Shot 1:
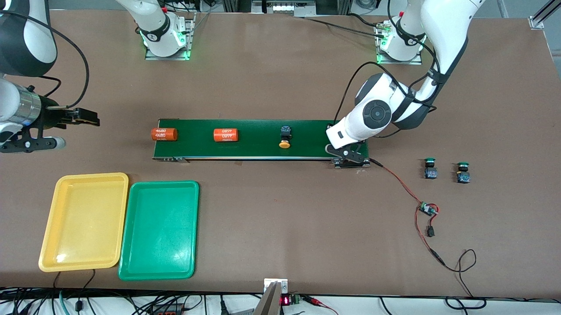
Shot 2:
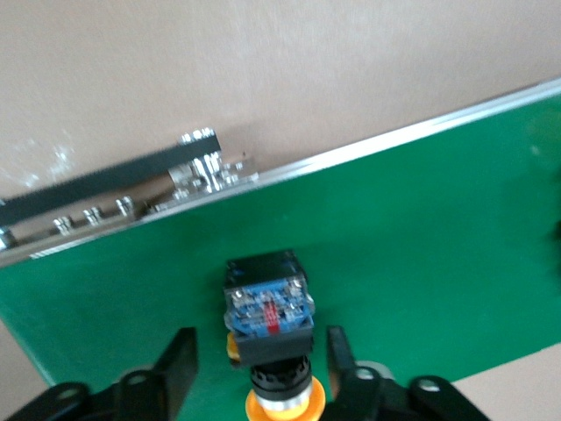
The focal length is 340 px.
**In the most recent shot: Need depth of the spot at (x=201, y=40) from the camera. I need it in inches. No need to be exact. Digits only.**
8

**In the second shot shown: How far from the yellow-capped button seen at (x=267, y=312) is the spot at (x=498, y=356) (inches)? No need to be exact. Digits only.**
6

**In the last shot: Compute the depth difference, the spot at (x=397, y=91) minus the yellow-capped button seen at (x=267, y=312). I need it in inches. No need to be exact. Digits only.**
3

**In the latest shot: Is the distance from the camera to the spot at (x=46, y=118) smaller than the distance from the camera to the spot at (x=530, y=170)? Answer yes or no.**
no

